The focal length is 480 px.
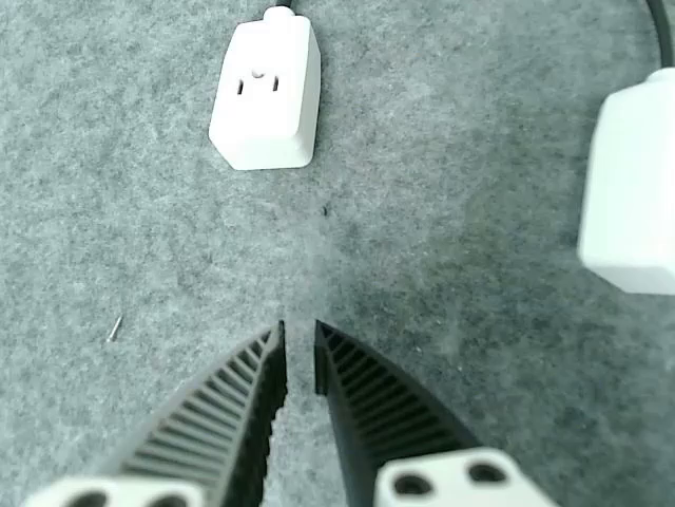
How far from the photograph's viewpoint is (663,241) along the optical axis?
0.114 metres

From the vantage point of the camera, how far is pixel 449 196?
150 millimetres

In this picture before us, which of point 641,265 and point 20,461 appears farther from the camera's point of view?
point 20,461

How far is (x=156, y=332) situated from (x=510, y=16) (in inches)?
6.27

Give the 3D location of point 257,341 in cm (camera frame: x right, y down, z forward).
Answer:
(-1.9, 2.1, 11.4)

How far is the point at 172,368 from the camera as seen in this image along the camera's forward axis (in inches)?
6.31

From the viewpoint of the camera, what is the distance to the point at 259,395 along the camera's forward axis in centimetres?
9.8

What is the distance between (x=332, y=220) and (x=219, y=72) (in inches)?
2.98

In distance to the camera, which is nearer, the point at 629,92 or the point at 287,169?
the point at 629,92

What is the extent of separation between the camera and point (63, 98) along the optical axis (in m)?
0.196

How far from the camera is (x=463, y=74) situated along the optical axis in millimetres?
157

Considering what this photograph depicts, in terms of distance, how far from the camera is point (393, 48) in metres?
0.165

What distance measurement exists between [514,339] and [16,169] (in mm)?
199

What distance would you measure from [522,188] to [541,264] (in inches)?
0.94

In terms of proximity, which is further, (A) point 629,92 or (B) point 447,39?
(B) point 447,39

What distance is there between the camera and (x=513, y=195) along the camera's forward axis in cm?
14.5

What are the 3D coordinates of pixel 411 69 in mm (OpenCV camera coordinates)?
(26, -63, 162)

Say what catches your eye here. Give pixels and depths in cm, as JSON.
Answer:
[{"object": "bare grey worktop", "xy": [128, 233], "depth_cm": 17.6}, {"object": "white outlet socket", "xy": [266, 95], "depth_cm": 14.7}]
